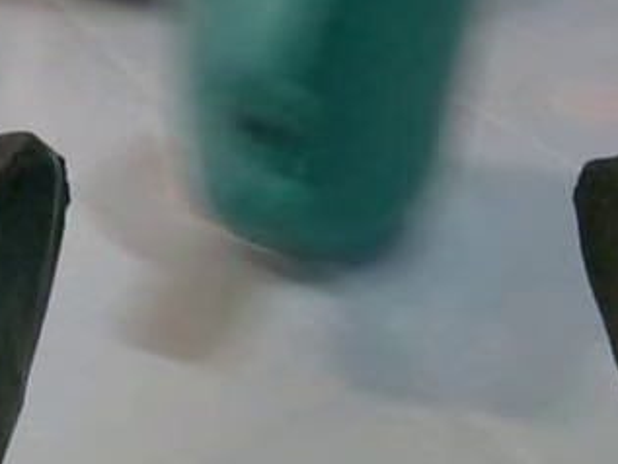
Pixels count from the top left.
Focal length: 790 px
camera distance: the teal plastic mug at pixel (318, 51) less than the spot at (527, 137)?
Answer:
Yes.
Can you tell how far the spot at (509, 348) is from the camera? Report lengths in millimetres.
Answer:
Maybe 198 mm.
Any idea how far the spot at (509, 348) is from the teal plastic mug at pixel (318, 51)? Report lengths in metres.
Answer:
About 0.086 m, straight-line.
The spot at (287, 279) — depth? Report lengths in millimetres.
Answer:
About 212 mm from the camera.
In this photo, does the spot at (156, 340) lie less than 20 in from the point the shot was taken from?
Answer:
Yes.
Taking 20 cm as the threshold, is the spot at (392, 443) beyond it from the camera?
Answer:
No.
